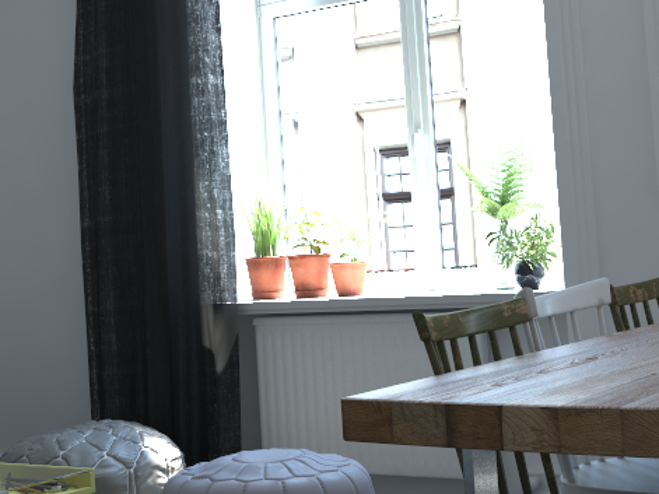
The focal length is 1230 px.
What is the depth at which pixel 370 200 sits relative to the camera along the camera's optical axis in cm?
520

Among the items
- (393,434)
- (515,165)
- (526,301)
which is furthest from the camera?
(515,165)

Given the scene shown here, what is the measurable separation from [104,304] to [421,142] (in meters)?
1.47

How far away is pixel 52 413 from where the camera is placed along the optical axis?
219 inches

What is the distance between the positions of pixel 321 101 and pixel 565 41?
1430mm

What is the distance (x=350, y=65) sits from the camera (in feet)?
17.2

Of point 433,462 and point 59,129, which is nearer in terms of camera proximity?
point 433,462

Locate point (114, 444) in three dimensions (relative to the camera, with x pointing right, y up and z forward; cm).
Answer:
(-75, -68, 431)

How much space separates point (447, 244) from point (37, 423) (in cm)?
205

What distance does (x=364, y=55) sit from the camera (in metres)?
5.19

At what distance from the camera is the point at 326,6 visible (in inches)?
208

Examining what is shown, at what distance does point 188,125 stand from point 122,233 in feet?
1.80

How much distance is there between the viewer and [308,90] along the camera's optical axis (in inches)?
211

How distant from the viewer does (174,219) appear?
16.2ft

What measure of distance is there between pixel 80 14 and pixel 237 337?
157 centimetres

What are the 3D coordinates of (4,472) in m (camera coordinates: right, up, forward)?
(-2.44, -1.68, 9.36)

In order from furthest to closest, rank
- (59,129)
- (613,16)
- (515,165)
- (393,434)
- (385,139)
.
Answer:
(59,129), (385,139), (515,165), (613,16), (393,434)

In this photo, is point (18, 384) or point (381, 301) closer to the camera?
point (381, 301)

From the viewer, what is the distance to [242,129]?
17.5ft

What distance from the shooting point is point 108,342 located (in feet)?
16.8

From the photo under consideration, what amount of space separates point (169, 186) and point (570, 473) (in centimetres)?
274

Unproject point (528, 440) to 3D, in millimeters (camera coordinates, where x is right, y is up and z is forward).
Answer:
(268, -259, 1692)

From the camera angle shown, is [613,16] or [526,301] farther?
[613,16]
